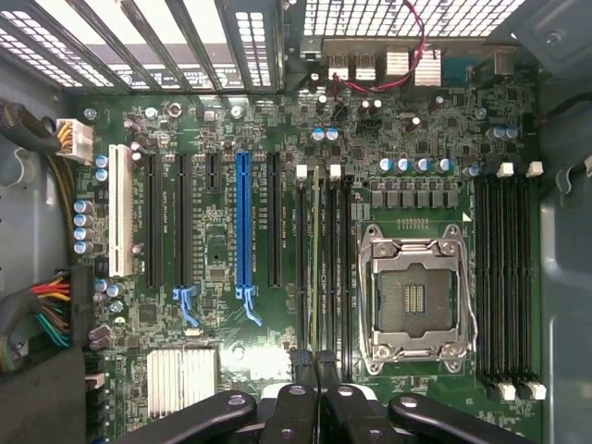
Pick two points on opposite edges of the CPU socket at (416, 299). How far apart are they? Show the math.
Physical span ~ 8.3 cm
Edge pixels: (415, 239), (418, 360)
Span in the image = sqrt((418 - 415)**2 + (360 - 239)**2) = 121 px
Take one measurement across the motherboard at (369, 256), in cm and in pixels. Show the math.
Physical span ~ 31.9 cm
Edge pixels: (80, 260), (537, 255)
Span in the image = sqrt((537 - 80)**2 + (260 - 255)**2) = 457 px
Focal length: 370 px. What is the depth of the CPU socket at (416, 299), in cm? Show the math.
Distance = focal length * physical span / span in the image = 370 * 8.3 / 121 = 25.4 cm
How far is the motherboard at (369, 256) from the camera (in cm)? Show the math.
Distance = focal length * physical span / span in the image = 370 * 31.9 / 457 = 25.8 cm
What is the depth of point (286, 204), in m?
0.253
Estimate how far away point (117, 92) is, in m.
0.247
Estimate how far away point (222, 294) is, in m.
0.251
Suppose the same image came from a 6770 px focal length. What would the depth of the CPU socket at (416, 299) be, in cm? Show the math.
Distance = focal length * physical span / span in the image = 6770 * 8.3 / 121 = 464.4 cm
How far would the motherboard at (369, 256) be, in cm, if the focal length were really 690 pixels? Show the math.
Distance = focal length * physical span / span in the image = 690 * 31.9 / 457 = 48.2 cm
